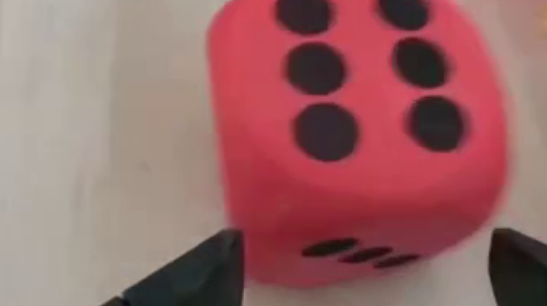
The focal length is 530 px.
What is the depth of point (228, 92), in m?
0.137
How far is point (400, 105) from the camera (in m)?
0.139
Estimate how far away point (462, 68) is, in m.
0.148
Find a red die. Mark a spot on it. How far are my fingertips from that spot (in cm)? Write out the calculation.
Where the fingertips would meet: pixel (376, 251), depth ≈ 10.9 cm
Red die: pixel (359, 119), depth ≈ 13.5 cm
Ahead = object depth − fingertip depth = 13.5 − 10.9 = 2.6 cm
Right of the fingertips ≈ -0.2 cm
Down from the fingertips ≈ -2.9 cm
Total distance = √(ahead² + right² + down²) = √(2.6² + (-0.2)² + (-2.9)²) = 3.9 cm
